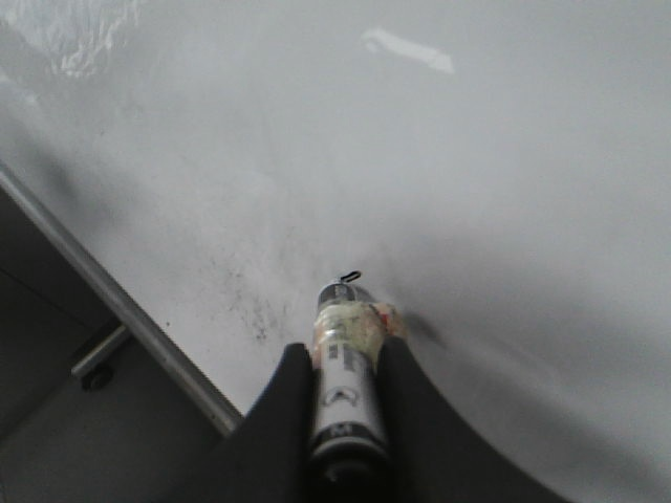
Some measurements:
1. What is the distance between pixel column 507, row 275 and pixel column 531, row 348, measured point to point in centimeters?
They're about 2.5 cm apart.
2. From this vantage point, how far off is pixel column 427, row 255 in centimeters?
Approximately 18.9 cm.
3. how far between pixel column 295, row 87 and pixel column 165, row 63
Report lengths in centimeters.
Best guess: 9.4 cm.
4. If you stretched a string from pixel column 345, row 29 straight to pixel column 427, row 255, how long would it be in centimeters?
I get 9.1 cm.
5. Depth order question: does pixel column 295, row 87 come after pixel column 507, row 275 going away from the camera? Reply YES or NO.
YES
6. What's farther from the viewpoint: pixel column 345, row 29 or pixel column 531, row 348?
Pixel column 345, row 29 sits farther back.
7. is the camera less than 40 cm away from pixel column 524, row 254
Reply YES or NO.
YES
